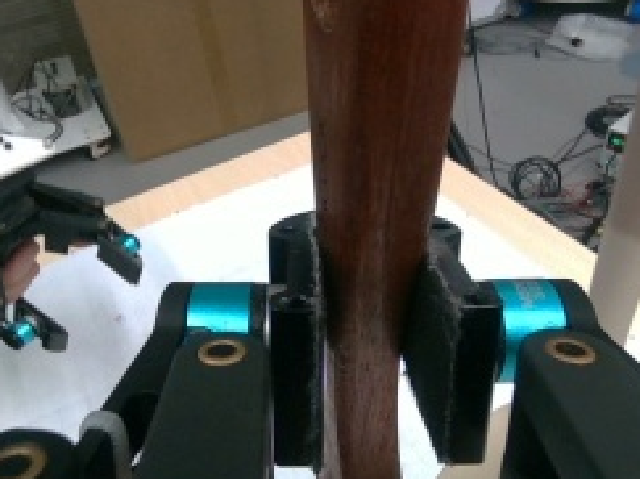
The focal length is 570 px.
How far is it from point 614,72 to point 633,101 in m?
0.264

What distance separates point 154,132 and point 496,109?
124.8 centimetres

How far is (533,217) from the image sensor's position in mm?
604

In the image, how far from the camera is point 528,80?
228.7 cm

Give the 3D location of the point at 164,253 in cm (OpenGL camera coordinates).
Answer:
(-16.7, -1.6, -61.0)

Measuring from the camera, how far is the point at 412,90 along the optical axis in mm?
72

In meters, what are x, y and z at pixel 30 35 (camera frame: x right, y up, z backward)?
(-1.208, 0.849, -2.330)

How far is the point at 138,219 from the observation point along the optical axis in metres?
0.679

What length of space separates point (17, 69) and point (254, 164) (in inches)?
83.15

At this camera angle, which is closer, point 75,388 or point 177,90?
point 75,388

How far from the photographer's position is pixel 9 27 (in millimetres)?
2277

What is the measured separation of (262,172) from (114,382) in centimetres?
33.9

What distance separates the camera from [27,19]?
7.522 feet

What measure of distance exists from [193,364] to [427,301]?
3.9 cm

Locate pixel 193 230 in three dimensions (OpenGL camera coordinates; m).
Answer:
(-0.142, 0.010, -0.635)

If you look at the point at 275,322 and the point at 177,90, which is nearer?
the point at 275,322

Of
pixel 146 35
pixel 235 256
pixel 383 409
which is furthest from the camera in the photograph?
pixel 146 35

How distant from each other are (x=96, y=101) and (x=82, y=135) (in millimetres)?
343

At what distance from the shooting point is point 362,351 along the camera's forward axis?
0.095m

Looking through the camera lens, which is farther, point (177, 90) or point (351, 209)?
point (177, 90)

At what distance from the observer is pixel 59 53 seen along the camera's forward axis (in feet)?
7.930

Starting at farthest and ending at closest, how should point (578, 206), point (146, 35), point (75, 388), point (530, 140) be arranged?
point (530, 140), point (146, 35), point (578, 206), point (75, 388)

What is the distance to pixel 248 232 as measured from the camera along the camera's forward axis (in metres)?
0.622
